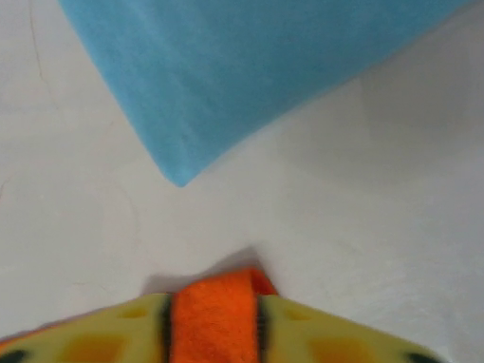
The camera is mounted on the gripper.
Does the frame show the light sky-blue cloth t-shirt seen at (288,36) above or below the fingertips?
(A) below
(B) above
(B)
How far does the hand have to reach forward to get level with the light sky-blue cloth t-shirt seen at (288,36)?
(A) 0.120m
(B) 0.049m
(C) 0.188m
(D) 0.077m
(B)
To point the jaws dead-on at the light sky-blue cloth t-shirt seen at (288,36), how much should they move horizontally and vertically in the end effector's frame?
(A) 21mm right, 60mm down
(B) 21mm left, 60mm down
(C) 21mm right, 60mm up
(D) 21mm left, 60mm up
(C)
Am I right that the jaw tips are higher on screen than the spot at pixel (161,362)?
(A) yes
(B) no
(A)
